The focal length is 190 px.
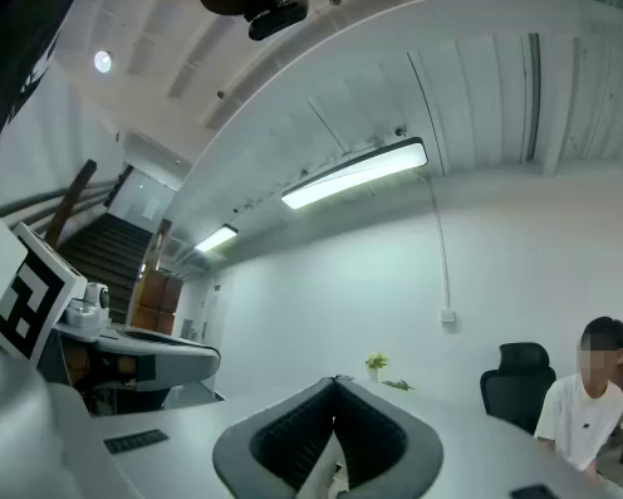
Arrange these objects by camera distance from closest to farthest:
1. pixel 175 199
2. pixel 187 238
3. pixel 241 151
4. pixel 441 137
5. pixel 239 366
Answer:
pixel 441 137, pixel 241 151, pixel 239 366, pixel 175 199, pixel 187 238

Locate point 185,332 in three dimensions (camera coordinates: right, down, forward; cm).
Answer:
(-251.9, 152.0, 316.9)

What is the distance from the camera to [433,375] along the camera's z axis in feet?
2.73

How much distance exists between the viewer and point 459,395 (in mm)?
680

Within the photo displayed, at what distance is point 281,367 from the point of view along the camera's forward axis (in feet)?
5.20

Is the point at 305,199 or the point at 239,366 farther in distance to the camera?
the point at 239,366

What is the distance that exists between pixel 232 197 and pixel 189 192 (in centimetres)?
60.2

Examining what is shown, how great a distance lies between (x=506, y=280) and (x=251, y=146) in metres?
2.17

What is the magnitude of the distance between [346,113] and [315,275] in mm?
1388

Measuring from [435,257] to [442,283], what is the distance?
207 mm

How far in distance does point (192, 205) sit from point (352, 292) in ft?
7.72

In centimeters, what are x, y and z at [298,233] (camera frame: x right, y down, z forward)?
(-16.1, -19.9, 231.1)

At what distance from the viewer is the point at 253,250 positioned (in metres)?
2.87

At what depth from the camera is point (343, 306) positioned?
58.03 inches

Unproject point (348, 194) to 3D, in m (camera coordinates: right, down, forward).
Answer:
(0.371, -0.577, 1.909)

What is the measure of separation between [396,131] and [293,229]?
1592mm

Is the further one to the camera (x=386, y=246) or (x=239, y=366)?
(x=239, y=366)

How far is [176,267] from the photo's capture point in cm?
395.8

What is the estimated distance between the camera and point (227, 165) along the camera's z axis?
1.79 metres

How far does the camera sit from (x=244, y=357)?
199.0 centimetres

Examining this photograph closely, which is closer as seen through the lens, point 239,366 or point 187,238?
point 239,366

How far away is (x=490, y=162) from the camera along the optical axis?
1.16 m

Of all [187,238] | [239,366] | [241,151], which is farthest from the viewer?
[187,238]
